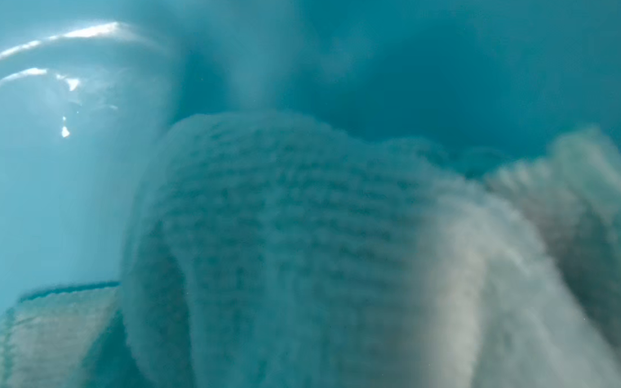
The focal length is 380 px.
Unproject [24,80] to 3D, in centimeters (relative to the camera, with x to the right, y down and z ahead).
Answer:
(-7.8, -3.1, 12.3)

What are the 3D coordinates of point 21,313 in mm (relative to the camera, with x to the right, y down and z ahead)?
(-84, 33, 137)

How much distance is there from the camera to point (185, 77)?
0.14 metres

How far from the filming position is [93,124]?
0.451ft

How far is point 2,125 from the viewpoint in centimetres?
12.5

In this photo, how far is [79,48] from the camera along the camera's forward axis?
0.417ft

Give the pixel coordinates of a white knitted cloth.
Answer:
[358, 295]

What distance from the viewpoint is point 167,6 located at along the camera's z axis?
0.13 metres

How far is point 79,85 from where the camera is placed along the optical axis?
0.13 meters

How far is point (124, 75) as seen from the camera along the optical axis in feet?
0.45

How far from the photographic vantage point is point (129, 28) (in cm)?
13.1
